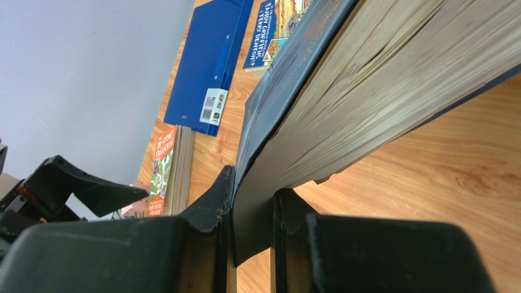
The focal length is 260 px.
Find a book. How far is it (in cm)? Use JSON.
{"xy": [281, 12], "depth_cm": 41.3}
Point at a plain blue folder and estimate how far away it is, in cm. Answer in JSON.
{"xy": [220, 17], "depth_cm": 57.9}
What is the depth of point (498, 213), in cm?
21.4
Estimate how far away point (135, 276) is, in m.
0.031
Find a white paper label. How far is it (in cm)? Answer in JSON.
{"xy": [212, 110], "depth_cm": 51.4}
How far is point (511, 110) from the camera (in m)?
0.221
